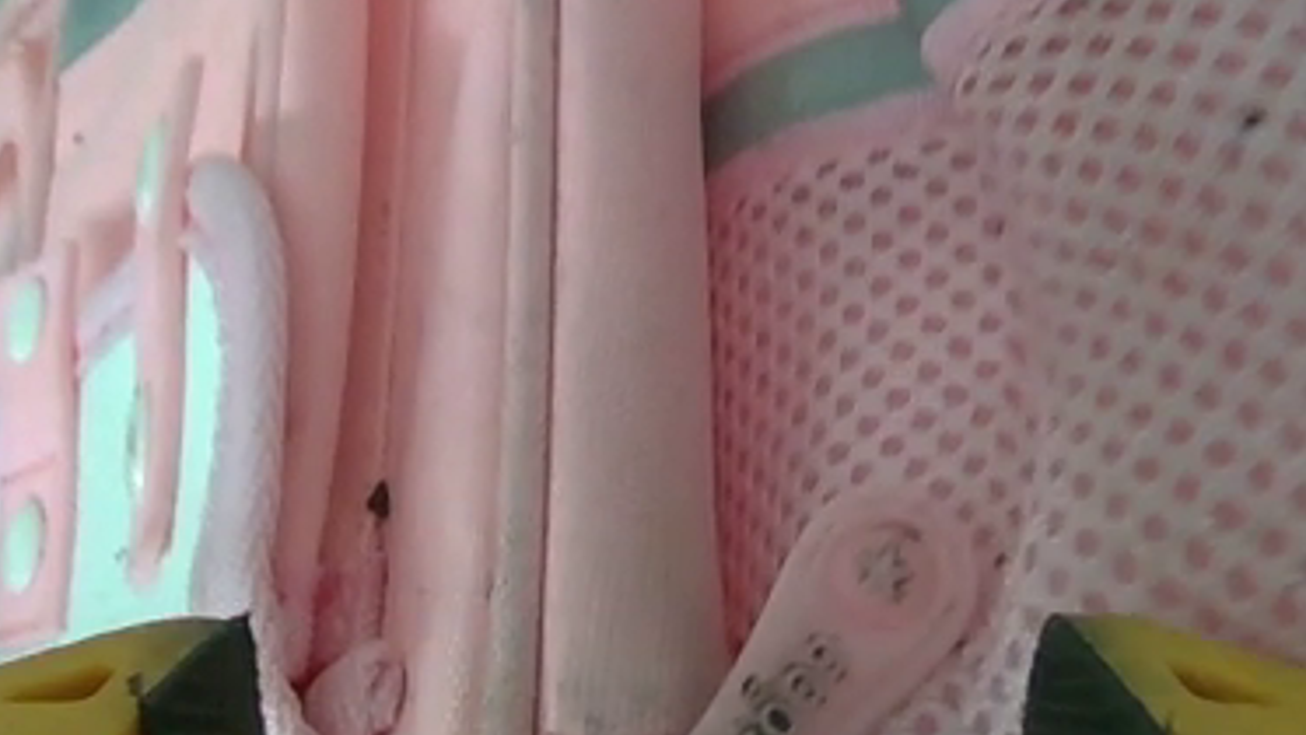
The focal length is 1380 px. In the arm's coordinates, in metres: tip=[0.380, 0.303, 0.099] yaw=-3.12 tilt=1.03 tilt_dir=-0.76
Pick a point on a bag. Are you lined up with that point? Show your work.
Bag: at (730, 50)
Where the gripper would land, going straight down: (895, 644)
Gap right in the picture ~ -0.025 m
Gap up in the picture ~ 0.056 m
Picture right, in the arm's axes = (cos(yaw), sin(yaw)) = (cos(-3.12), sin(-3.12)) = (-1.000, -0.022)
Picture up, in the arm's axes = (-sin(yaw), cos(yaw)) = (0.022, -1.000)
Move = gap right * picture right + gap up * picture up = -0.025 * (-1.000, -0.022) + 0.056 * (0.022, -1.000) = (0.026, -0.055) m
Goal = tip + move = (0.380, 0.303) + (0.026, -0.055) = (0.406, 0.248) m
Length of the move = sqrt(0.026**2 + (-0.055)**2) = 0.061 m
Lined up (within 0.02 m)? 0.061 >= 0.02, so no
